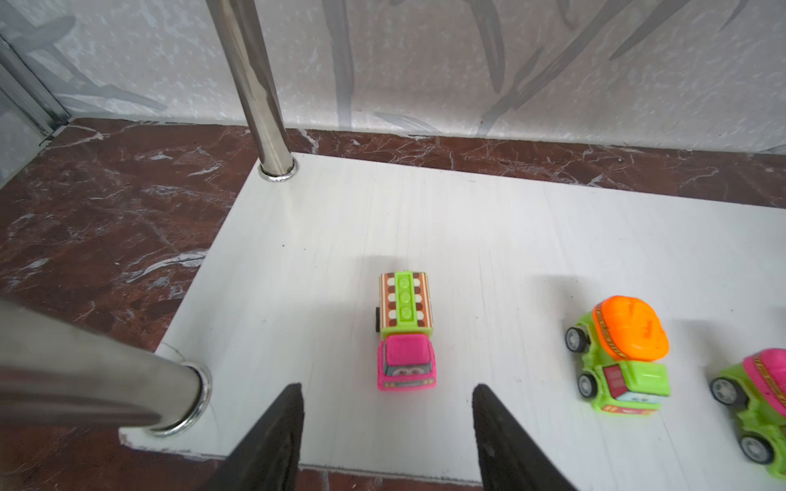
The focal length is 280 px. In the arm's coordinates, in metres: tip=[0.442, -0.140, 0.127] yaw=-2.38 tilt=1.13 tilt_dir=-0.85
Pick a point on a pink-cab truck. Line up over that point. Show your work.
Pink-cab truck: pixel (405, 353)
Going straight down, the gripper lands at: (381, 424)
Error right in the image: about 0.009 m
Error up in the image: about 0.023 m
Image right, in the arm's axes = (cos(yaw), sin(yaw)) = (cos(-2.38), sin(-2.38)) = (-0.724, -0.690)
Image up, in the arm's axes = (-sin(yaw), cos(yaw)) = (0.690, -0.724)
Move = error right * image right + error up * image up = 0.009 * (-0.724, -0.690) + 0.023 * (0.690, -0.724) = (0.009, -0.023) m
New position = tip + move = (0.442, -0.140) + (0.009, -0.023) = (0.451, -0.163) m
Distance to move = sqrt(0.009^2 + (-0.023)^2) = 0.025 m
Already lined up (within 0.02 m)? 0.025 >= 0.02, so no
